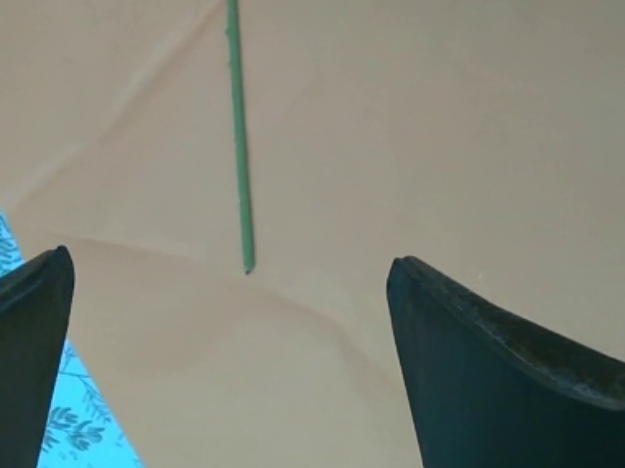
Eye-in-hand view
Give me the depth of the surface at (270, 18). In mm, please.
The distance between the lens and the surface at (270, 18) is 338 millimetres.
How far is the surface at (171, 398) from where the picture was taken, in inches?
Relative to the camera, the surface at (171, 398) sits at a depth of 14.9 inches.
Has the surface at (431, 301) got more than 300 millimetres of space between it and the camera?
no
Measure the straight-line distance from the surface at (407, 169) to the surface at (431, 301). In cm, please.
The distance from the surface at (407, 169) to the surface at (431, 301) is 20.0 centimetres.
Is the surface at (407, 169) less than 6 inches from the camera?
no
